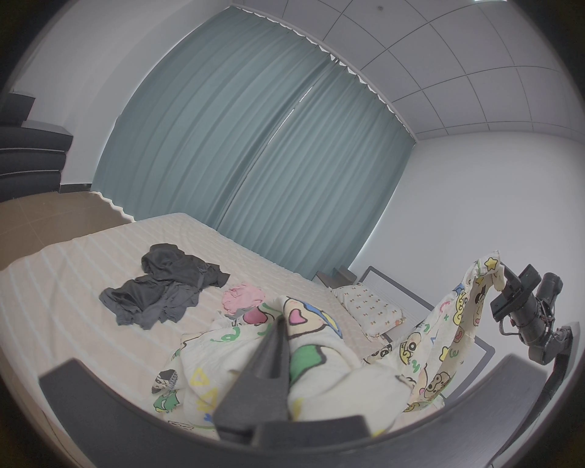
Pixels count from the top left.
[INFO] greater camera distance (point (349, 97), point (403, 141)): point (403, 141)
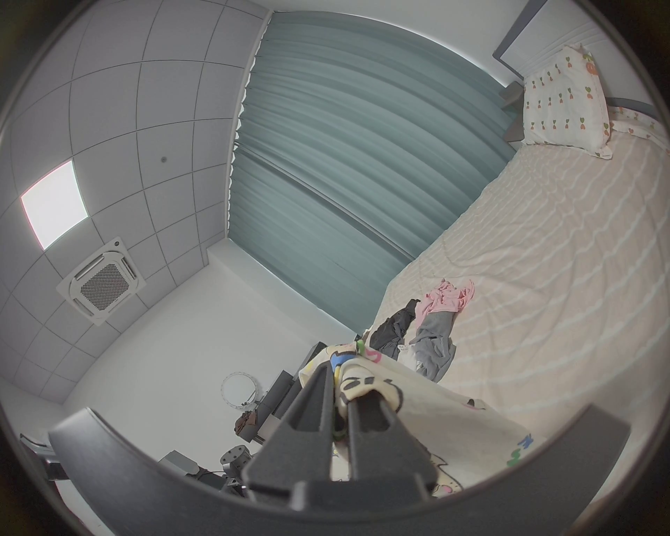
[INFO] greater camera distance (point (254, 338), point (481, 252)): point (254, 338)
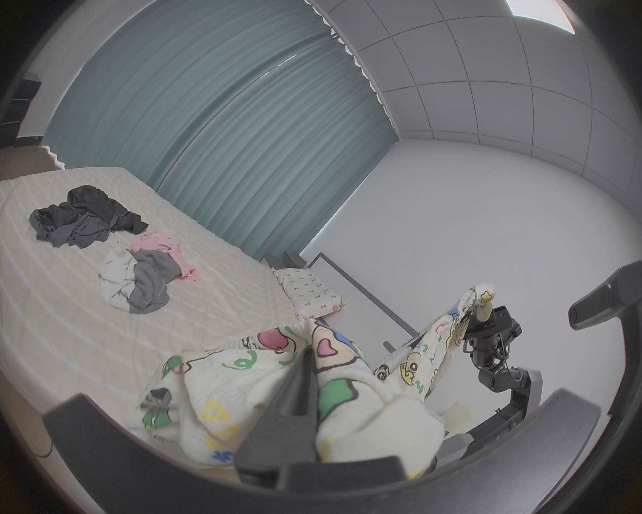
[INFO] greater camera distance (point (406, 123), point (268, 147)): point (406, 123)
